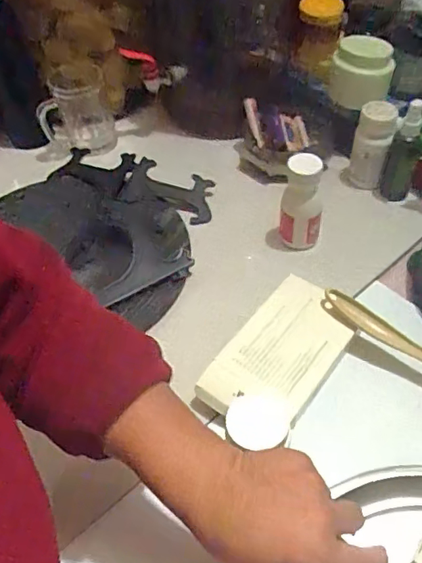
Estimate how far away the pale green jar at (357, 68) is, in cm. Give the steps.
Opposite edges: (358, 34), (358, 111)
Physical span ~ 10.5 cm
Span in pixels = 111 - 34 = 77 px
Focal length ~ 510 px
Depth = focal length * physical span / span in pixels = 510 * 10.5 / 77 = 69.5 cm
